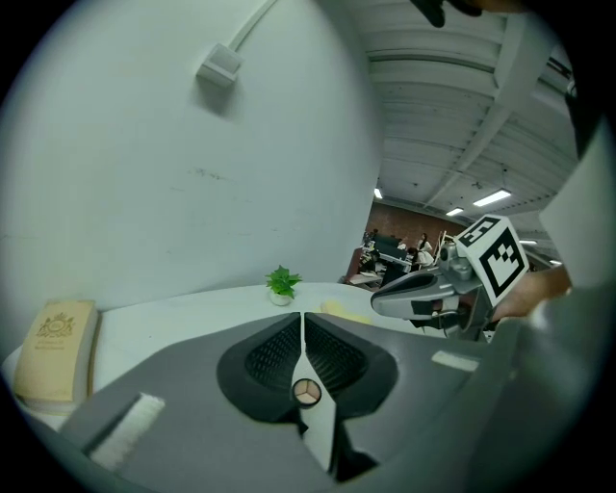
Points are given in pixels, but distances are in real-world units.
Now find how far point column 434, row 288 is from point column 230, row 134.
About 50.1 cm
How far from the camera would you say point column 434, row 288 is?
About 13.3 cm
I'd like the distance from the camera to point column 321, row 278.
About 108.8 cm
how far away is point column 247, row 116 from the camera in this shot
About 30.4 cm
